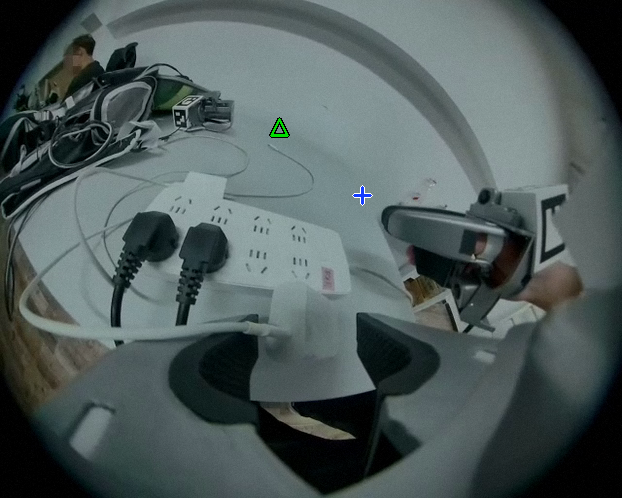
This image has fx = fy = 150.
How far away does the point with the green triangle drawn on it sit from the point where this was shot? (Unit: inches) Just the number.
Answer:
29.2
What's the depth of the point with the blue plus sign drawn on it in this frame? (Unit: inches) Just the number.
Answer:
20.9
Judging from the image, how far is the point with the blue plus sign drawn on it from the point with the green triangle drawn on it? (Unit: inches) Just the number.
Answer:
27.1
